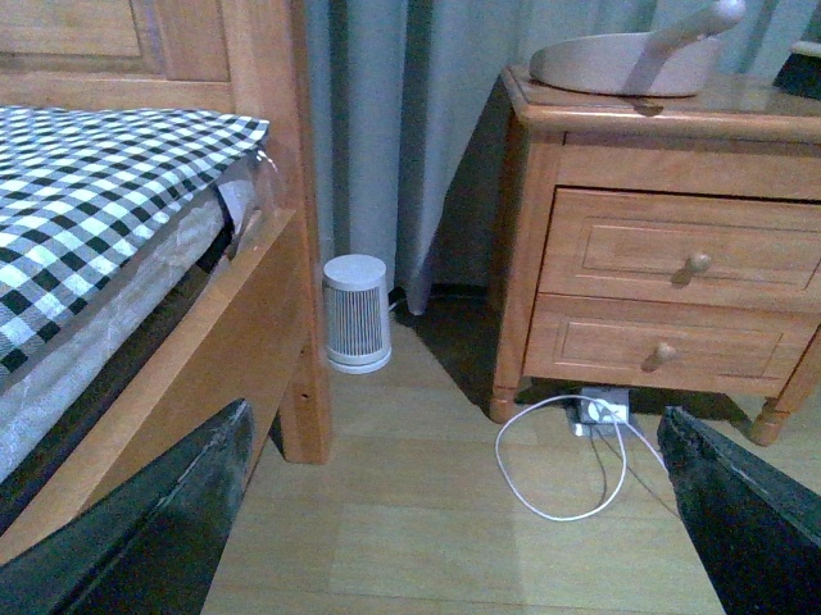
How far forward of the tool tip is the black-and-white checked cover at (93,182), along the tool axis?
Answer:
8.6 inches in the pointing direction.
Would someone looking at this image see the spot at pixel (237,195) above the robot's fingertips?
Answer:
Yes.
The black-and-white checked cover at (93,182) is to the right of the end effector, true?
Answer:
no
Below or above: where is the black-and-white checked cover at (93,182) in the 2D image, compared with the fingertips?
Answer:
In the 2D image, the black-and-white checked cover at (93,182) is above the fingertips.
